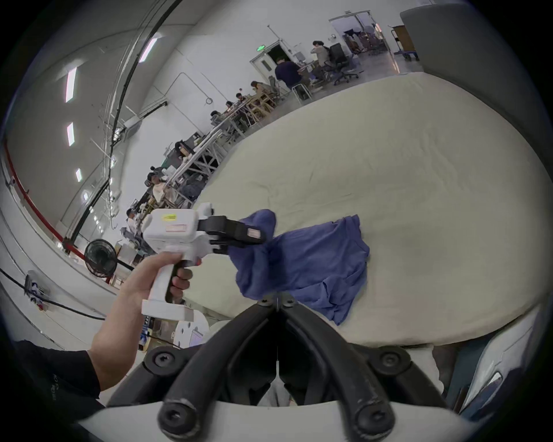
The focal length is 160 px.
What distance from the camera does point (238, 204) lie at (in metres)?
0.724

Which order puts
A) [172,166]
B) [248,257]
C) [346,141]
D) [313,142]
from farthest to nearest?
[172,166] → [313,142] → [346,141] → [248,257]

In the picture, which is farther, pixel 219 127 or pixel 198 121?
pixel 198 121

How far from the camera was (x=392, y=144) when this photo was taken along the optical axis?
38.9 cm

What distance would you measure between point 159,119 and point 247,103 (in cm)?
717.6

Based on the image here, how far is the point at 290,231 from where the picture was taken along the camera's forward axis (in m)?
0.407

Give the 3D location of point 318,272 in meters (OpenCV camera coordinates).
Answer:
(0.089, 0.108, 0.326)

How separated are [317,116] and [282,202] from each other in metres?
0.672

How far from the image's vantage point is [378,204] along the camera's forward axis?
12.94 inches

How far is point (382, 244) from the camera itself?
278 mm

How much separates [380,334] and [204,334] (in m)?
0.534

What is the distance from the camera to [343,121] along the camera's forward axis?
2.087ft

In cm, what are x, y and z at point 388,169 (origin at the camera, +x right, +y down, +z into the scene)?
(29.9, -13.9, 35.8)

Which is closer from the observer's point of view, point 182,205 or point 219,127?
point 219,127

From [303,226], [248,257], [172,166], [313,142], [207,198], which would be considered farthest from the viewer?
[172,166]

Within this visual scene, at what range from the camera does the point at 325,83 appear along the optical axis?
3.143m

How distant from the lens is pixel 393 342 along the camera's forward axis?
0.171 m

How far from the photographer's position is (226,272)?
0.512 metres

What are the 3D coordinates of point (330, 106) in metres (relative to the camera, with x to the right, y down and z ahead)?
(0.339, -0.724, 0.835)

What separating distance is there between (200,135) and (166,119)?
8.293 feet

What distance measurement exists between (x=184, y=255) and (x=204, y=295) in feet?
1.127

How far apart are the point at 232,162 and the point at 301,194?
94.6 centimetres
